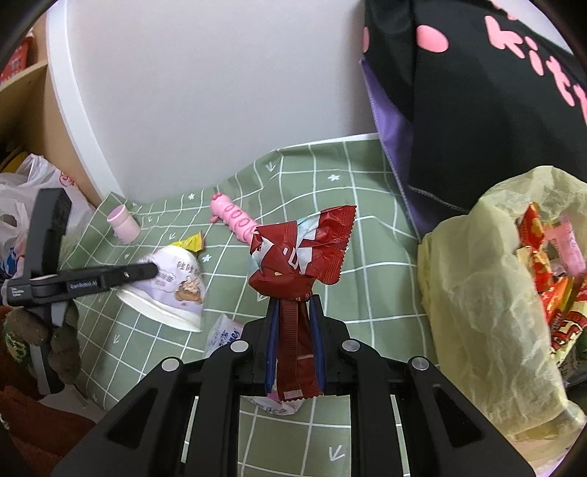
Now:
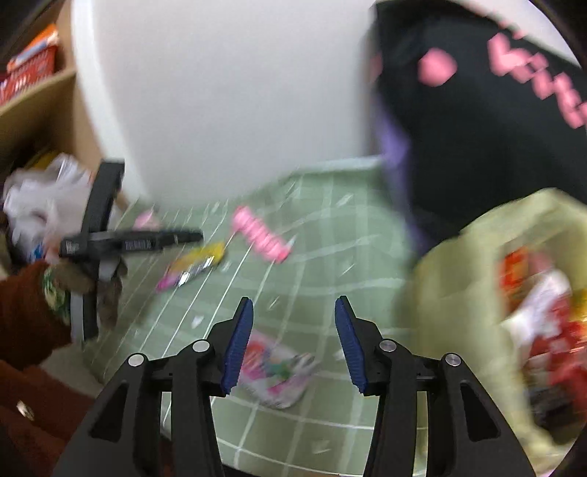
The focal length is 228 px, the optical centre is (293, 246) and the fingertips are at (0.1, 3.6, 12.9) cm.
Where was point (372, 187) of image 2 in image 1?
[363, 167]
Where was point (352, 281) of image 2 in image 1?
[349, 268]
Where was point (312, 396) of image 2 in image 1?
[316, 401]
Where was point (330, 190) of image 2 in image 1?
[318, 170]
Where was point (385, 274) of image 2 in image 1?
[386, 258]
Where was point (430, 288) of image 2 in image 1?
[440, 271]
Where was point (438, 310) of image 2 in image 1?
[452, 294]
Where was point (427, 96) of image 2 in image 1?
[423, 68]
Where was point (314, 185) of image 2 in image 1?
[299, 165]
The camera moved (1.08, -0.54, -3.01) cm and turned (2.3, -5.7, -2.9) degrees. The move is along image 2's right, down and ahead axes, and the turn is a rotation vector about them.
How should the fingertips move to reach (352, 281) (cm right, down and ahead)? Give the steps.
Same point in image 1: (349, 268)
Lens distortion: small
With the camera's turn undone = (349, 268) rotated by (-2.3, 5.7, 2.9) degrees = (373, 282)
Parallax in x = 373 - 352 = 21 px
Pixels from centre = 373 - 293 = 80 px
Depth = (focal length * move right - pixels from centre * move ahead) / parallax = (228 * 1.08 - 80 * (-3.01)) / 21 = (246.24 - (-240.8)) / 21 = 487.04 / 21 = 23.2 cm
Right of the camera ≈ 6.2 cm
Down from the camera ≈ 3.7 cm
Offset = (right, down, depth) - fingertips = (6.2, 3.7, 23.2) - (0.1, 3.6, 12.9) = (6.1, 0.1, 10.3) cm
Between the fingers? no
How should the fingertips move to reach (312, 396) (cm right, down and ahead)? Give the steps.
Same point in image 1: (316, 401)
Lens distortion: large, but it has little effect on this depth
With the camera's turn undone = (316, 401) rotated by (-2.3, 5.7, 2.9) degrees = (332, 419)
Parallax in y = 419 - 396 = 23 px
Pixels from centre = 419 - 246 = 173 px
Depth = (focal length * move down - pixels from centre * move ahead) / parallax = (228 * (-0.54) - 173 * (-3.01)) / 23 = (-123.12 - (-520.73)) / 23 = 397.61 / 23 = 17.3 cm
Right of the camera ≈ 1.7 cm
Down from the camera ≈ 13.5 cm
Offset = (right, down, depth) - fingertips = (1.7, 13.5, 17.3) - (0.1, 3.6, 12.9) = (1.6, 9.9, 4.4) cm
Between the fingers? no
